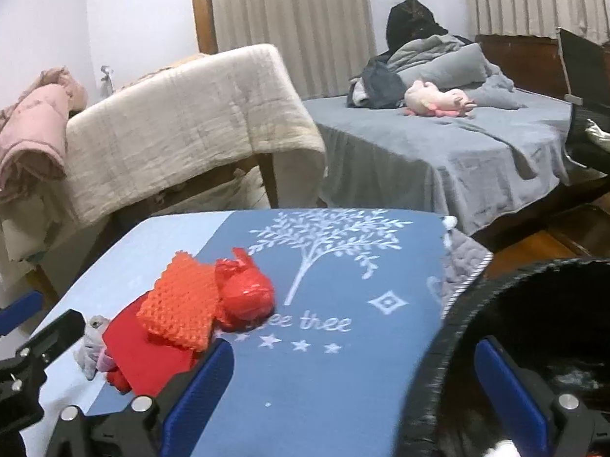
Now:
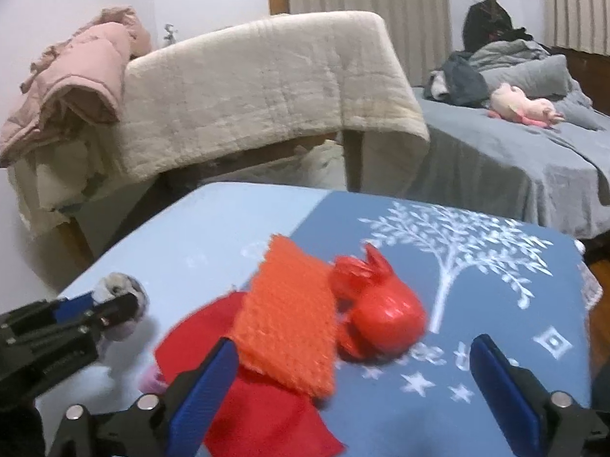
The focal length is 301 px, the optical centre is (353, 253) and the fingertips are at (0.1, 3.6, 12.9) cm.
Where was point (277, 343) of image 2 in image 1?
[168, 317]
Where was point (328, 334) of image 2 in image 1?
[207, 312]
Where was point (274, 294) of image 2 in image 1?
[170, 288]
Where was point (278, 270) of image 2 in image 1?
[175, 274]
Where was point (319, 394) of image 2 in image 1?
[195, 347]
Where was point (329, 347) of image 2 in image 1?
[206, 319]
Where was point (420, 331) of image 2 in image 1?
[268, 304]
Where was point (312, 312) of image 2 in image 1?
[197, 298]
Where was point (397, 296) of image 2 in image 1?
[248, 280]
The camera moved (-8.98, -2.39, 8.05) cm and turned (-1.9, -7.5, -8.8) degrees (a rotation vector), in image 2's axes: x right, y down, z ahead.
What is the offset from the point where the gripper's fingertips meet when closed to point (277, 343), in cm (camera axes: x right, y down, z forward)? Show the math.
Same point in image 1: (168, 317)
Lens distortion: too large to triangulate
Depth ≈ 14.4 cm
Right of the camera ≈ -3.9 cm
Down from the camera ≈ 4.6 cm
Offset = (right, down, depth) - fingertips = (-3.9, 4.6, 14.4) - (0.1, 3.6, 12.9) = (-4.0, 1.0, 1.5) cm
Between the fingers? maybe
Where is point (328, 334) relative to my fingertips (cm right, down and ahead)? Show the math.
Same point in image 1: (207, 312)
Lens distortion: too large to triangulate
Depth ≈ 18.2 cm
Right of the camera = (x - centre x) × depth / focal length = (328 - 353) × 18.2 / 301 = -1.5 cm
Down from the camera = (y - centre y) × depth / focal length = (334 - 253) × 18.2 / 301 = 4.9 cm
Offset = (right, down, depth) - fingertips = (-1.5, 4.9, 18.2) - (0.1, 3.6, 12.9) = (-1.6, 1.3, 5.3) cm
Between the fingers? no
